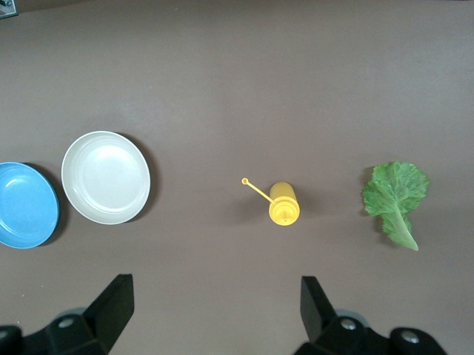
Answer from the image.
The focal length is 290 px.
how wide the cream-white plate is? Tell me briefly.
The cream-white plate measures 196 mm across.
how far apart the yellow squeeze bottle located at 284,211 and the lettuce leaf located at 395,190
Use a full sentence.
The actual distance between the yellow squeeze bottle located at 284,211 and the lettuce leaf located at 395,190 is close to 249 mm.
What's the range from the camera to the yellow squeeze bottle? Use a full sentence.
The camera depth at the yellow squeeze bottle is 437 mm.
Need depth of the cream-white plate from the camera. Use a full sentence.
Relative to the camera, the cream-white plate sits at a depth of 611 mm.
